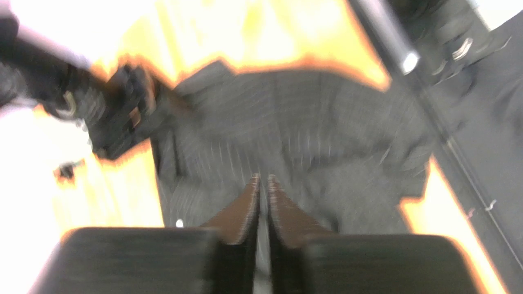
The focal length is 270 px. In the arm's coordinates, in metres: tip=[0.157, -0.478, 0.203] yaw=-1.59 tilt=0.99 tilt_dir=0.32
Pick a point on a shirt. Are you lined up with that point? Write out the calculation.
Shirt: at (344, 141)
Going straight down, the gripper lands at: (337, 171)
Gap right in the image ≈ 0.007 m
Gap up in the image ≈ 0.035 m
Image right, in the arm's axes = (cos(yaw), sin(yaw)) = (cos(-1.59), sin(-1.59)) = (-0.019, -1.000)
Image up, in the arm's axes = (-sin(yaw), cos(yaw)) = (1.000, -0.019)
Move = gap right × image right + gap up × image up = 0.007 × (-0.019, -1.000) + 0.035 × (1.000, -0.019) = (0.035, -0.008) m
Goal = tip + move = (0.157, -0.478) + (0.035, -0.008) = (0.192, -0.486) m
Distance to move = √(0.035² + (-0.008)²) = 0.036 m
Lined up (within 0.02 m)? 0.036 ≥ 0.02, so no
